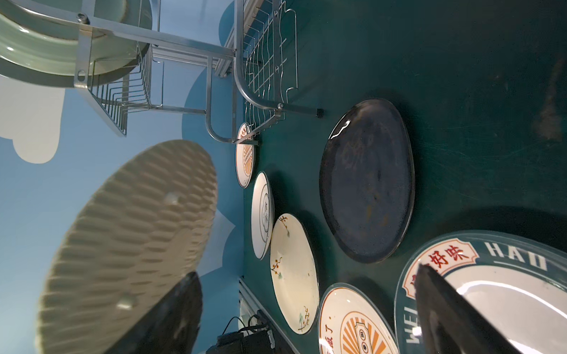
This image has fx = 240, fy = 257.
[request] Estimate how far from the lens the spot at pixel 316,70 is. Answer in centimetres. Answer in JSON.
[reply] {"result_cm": 42.3}
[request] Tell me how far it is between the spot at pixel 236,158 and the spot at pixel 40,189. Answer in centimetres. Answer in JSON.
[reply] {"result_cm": 52.1}
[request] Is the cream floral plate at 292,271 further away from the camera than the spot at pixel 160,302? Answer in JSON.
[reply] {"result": true}
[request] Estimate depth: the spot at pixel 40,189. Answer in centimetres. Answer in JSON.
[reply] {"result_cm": 69.5}
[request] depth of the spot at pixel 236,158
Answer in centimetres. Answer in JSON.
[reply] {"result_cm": 89.9}
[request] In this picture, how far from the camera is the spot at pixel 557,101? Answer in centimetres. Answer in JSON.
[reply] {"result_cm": 14.6}
